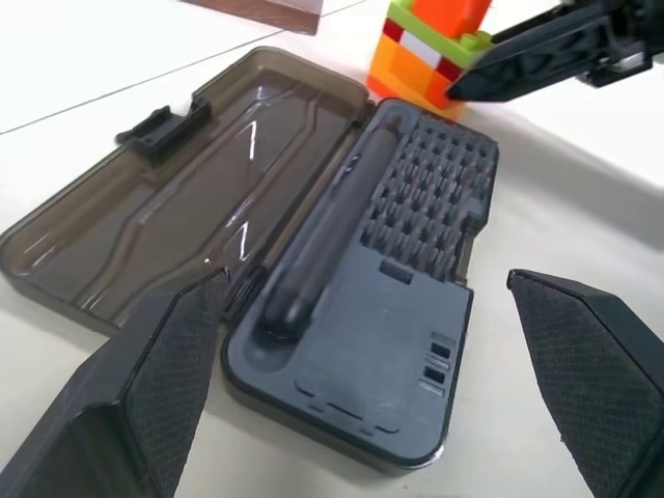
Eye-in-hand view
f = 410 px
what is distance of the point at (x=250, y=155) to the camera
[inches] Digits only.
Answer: 8.5
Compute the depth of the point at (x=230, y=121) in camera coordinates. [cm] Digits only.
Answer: 22.8
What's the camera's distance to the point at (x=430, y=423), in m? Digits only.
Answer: 0.132
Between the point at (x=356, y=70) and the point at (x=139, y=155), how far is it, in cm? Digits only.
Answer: 17.7
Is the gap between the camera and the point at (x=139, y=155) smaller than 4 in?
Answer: Nope
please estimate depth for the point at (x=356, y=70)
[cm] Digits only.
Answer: 30.3
